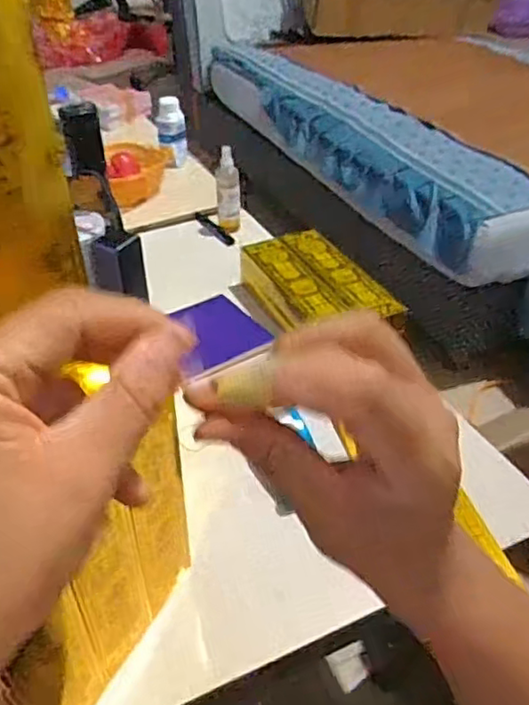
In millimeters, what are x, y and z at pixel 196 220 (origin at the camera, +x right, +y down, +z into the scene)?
(-130, -253, 1183)

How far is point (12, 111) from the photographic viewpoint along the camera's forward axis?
296 mm

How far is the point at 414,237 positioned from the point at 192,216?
594 millimetres

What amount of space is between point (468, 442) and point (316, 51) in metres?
2.04

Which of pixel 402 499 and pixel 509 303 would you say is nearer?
pixel 402 499

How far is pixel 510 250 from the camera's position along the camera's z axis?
1415mm

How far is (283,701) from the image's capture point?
3.043ft

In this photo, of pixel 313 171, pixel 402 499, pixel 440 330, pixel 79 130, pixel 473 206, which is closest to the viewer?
pixel 402 499

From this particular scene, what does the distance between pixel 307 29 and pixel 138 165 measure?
55.53 inches

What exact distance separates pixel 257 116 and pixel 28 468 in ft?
7.28

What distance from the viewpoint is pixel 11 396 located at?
0.594 ft

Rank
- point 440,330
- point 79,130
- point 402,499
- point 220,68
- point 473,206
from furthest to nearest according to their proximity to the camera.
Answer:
1. point 220,68
2. point 440,330
3. point 473,206
4. point 79,130
5. point 402,499

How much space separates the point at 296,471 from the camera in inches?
9.19

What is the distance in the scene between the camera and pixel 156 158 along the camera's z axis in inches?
51.62

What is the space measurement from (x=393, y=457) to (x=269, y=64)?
92.29 inches

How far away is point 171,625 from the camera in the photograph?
57.5 centimetres

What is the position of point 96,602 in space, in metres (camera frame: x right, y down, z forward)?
(-0.128, 0.190, 0.460)

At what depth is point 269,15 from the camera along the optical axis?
2.58 metres

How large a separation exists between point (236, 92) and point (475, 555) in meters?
2.38

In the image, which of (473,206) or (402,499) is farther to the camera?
(473,206)

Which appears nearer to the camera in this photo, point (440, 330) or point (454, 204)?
point (454, 204)

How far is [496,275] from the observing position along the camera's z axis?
4.684 ft

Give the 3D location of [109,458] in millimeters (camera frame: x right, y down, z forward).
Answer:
(-48, 32, 188)
